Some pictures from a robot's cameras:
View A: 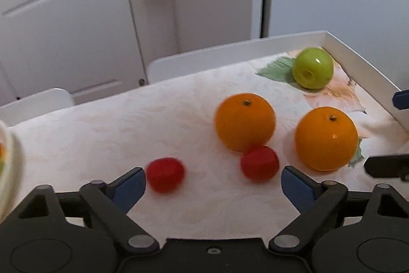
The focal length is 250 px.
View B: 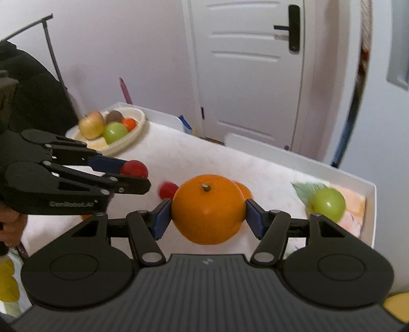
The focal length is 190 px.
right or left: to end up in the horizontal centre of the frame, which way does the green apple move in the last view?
right
